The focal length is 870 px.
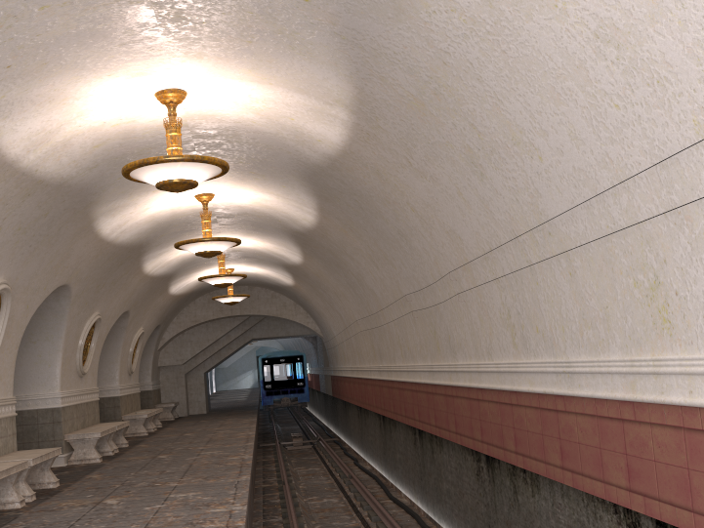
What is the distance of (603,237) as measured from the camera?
525 centimetres

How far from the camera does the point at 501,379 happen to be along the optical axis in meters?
8.02

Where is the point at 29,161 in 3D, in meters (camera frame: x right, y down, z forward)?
(-3.18, -1.01, 8.43)

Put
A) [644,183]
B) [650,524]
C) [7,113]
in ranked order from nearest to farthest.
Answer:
1. [644,183]
2. [650,524]
3. [7,113]

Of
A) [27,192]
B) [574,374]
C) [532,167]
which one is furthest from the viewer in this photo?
[27,192]

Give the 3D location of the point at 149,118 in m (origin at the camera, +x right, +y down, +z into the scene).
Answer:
(-2.08, -1.50, 8.86)

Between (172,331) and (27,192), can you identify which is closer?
(27,192)

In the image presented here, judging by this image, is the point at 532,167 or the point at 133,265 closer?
the point at 532,167

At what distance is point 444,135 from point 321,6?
4.74 ft

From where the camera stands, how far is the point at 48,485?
36.5ft

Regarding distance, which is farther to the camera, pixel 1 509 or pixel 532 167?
pixel 1 509

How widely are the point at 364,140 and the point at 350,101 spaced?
31.2 inches

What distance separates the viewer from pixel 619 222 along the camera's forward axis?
4982 millimetres

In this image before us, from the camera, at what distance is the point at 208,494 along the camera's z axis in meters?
9.48

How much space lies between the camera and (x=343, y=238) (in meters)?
13.1

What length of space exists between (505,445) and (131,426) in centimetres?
1390

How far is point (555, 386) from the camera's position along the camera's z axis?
259 inches

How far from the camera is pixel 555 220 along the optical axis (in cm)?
587

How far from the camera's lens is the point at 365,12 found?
5.74m

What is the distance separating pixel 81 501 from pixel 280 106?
16.5 ft

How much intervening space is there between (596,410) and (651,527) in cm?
83

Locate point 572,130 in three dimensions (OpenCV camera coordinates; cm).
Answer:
(125, -76, 500)

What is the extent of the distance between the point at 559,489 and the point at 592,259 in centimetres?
237
